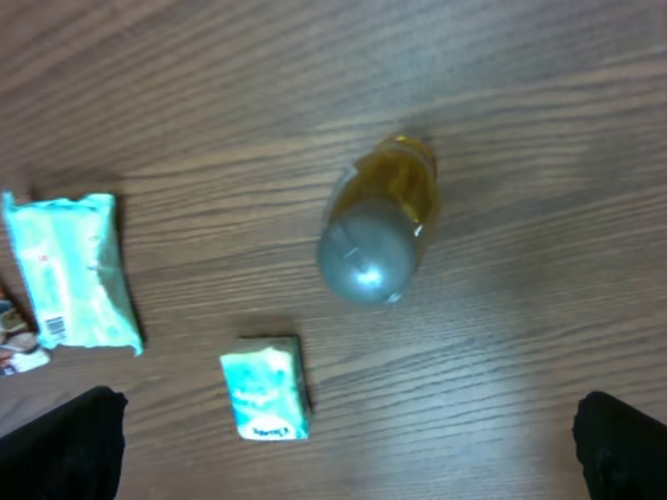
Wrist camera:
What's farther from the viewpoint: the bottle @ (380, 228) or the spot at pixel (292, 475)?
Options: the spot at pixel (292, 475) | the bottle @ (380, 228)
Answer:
the spot at pixel (292, 475)
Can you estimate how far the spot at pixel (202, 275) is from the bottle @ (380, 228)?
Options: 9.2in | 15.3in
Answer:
9.2in
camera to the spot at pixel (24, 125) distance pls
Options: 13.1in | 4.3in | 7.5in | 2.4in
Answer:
13.1in
